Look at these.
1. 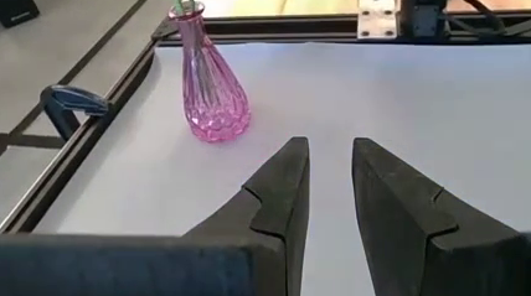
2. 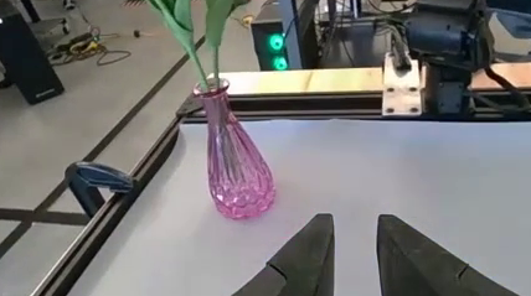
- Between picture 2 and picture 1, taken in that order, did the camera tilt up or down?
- down
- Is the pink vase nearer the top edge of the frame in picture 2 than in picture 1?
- no
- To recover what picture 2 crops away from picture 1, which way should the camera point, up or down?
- down
